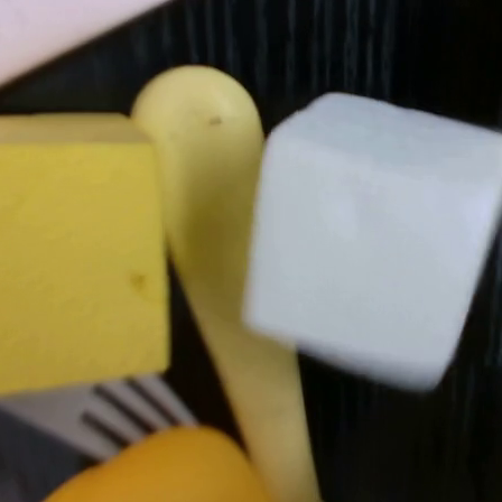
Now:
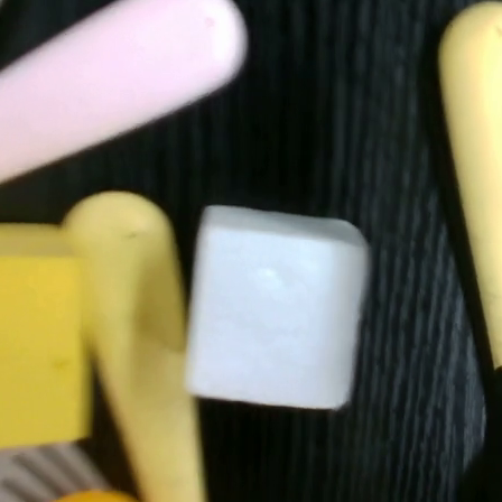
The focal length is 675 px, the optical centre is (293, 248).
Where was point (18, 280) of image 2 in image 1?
[78, 173]
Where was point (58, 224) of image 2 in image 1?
[124, 110]
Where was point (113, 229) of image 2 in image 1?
[191, 113]
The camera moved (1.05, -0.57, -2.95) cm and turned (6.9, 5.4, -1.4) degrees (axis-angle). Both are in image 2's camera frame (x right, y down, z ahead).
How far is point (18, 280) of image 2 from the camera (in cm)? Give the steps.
Same point in image 1: (78, 173)
Lens distortion: small
Without the rotation = (78, 173) rotated by (-6.9, -5.4, 1.4) degrees = (8, 247)
Disparity in y = 247 − 280 = -33 px
Pixels from centre = 247 − 248 = -1 px
Depth = (focal length × move down − pixels from centre × move ahead) / disparity = (675 × (-0.57) − (-1) × (-2.95)) / (-33) = (-384.75 − 2.95) / (-33) = -387.7 / (-33) = 11.7 cm
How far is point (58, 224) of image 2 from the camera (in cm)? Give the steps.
Same point in image 1: (124, 110)
Lens distortion: small
Without the rotation = (124, 110) rotated by (-6.9, -5.4, 1.4) degrees = (61, 186)
Disparity in y = 186 − 224 = -38 px
Pixels from centre = 186 − 248 = -62 px
Depth = (focal length × move down − pixels from centre × move ahead) / disparity = (675 × (-0.57) − (-62) × (-2.95)) / (-38) = (-384.75 − 182.9) / (-38) = -567.65 / (-38) = 14.9 cm
